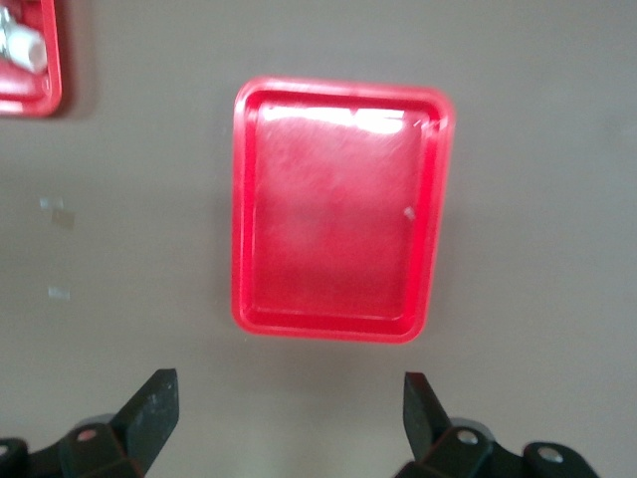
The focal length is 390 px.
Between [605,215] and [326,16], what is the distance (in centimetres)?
44.9

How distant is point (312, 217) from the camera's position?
20.54 inches

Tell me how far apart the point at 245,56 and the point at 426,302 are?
0.40 metres

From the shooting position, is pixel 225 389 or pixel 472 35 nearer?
pixel 472 35

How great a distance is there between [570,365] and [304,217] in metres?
0.45

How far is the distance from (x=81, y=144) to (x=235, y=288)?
28.0 centimetres

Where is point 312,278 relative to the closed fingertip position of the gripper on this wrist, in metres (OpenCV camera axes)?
(-0.002, -0.007, 0.377)

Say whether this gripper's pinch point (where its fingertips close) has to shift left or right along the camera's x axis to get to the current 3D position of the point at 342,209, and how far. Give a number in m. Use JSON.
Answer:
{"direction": "right", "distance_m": 0.040}

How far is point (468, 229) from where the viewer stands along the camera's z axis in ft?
1.71

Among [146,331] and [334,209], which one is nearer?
[334,209]

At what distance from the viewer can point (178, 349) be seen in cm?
57.3

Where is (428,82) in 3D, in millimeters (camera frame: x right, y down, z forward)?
(135, -198, 480)

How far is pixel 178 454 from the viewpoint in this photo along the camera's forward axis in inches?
24.28

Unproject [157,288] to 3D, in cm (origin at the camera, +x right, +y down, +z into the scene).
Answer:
(-23.5, 6.9, 55.2)

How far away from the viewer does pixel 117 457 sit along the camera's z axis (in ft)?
0.32

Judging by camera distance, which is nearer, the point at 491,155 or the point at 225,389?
the point at 491,155

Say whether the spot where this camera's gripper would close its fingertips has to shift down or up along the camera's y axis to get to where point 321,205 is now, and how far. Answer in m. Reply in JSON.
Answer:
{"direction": "up", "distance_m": 0.107}

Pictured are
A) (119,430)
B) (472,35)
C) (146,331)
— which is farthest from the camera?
(146,331)

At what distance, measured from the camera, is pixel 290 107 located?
0.49m

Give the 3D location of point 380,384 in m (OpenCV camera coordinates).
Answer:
(0.090, 0.218, 0.580)

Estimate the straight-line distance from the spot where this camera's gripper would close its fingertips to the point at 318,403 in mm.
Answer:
467

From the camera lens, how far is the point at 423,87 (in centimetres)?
48.1

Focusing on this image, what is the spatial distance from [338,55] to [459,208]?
0.25 m

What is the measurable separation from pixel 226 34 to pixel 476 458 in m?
0.51

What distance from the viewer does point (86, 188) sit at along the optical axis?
1.708 feet

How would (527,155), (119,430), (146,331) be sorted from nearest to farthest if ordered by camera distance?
(119,430), (527,155), (146,331)

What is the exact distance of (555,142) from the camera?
0.49 meters
